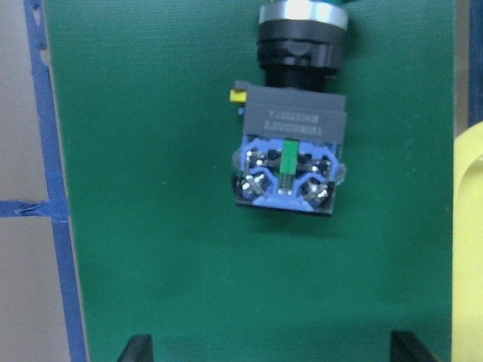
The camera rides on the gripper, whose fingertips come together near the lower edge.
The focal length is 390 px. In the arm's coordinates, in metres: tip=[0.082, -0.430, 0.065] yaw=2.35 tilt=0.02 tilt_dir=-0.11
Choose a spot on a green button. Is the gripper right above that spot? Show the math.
Green button: pixel (289, 142)
Spot straight below the gripper: (269, 345)
Gap right in the image ≈ 0.005 m
Gap up in the image ≈ 0.081 m
Image right, in the arm's axes = (cos(yaw), sin(yaw)) = (cos(2.35), sin(2.35)) = (-0.703, 0.711)
Image up, in the arm's axes = (-sin(yaw), cos(yaw)) = (-0.711, -0.703)
Move = gap right · image right + gap up · image up = 0.005 · (-0.703, 0.711) + 0.081 · (-0.711, -0.703) = (-0.061, -0.053) m
Goal = tip + move = (0.082, -0.430) + (-0.061, -0.053) = (0.021, -0.483) m
Distance to move = √((-0.061)² + (-0.053)²) = 0.081 m
Lined up (within 0.02 m)? 0.081 ≥ 0.02, so no
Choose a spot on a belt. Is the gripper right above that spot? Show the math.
Belt: pixel (163, 252)
Spot straight below the gripper: (269, 345)
Gap right in the image ≈ -0.043 m
Gap up in the image ≈ 0.039 m
Image right, in the arm's axes = (cos(yaw), sin(yaw)) = (cos(2.35), sin(2.35)) = (-0.703, 0.711)
Image up, in the arm's axes = (-sin(yaw), cos(yaw)) = (-0.711, -0.703)
Move = gap right · image right + gap up · image up = -0.043 · (-0.703, 0.711) + 0.039 · (-0.711, -0.703) = (0.002, -0.058) m
Goal = tip + move = (0.082, -0.430) + (0.002, -0.058) = (0.084, -0.488) m
Distance to move = √(0.002² + (-0.058)²) = 0.058 m
Lined up (within 0.02 m)? 0.058 ≥ 0.02, so no
